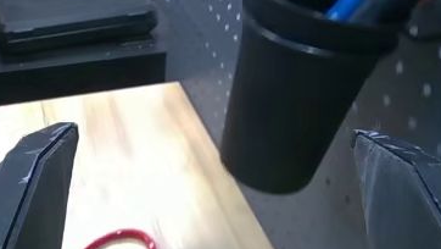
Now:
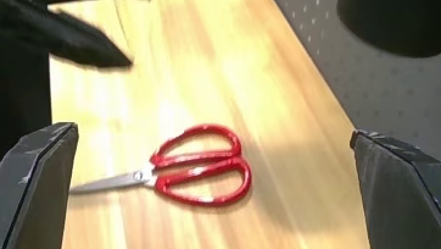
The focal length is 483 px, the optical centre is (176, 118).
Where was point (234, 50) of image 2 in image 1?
[153, 152]
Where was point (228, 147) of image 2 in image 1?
out of view
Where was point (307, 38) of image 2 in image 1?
[219, 140]
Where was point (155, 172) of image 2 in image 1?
out of view
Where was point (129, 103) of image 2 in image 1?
hidden
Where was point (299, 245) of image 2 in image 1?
out of view
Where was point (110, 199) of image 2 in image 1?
out of view
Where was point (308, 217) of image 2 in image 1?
out of view
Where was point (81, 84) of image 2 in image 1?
hidden
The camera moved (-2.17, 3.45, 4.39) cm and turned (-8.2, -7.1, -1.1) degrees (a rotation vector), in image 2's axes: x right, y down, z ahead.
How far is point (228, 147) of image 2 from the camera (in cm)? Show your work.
Match in image 1: out of view, so can't triangulate
Depth ≈ 46.2 cm
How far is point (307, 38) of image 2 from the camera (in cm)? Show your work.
Match in image 1: (219, 140)
Lens distortion: small
With the camera's turn undone = (219, 140) rotated by (8.2, 7.1, 1.1) degrees = (281, 72)
Shift in y = 72 - 38 = 34 px
Pixels from centre = 72 - 118 = -46 px
Depth = (focal length · move down - pixels from centre · move ahead) / shift = (483 · 3.45 - (-46) · 4.39) / 34 = (1666.35 - (-201.94)) / 34 = 1868.29 / 34 = 54.9 cm
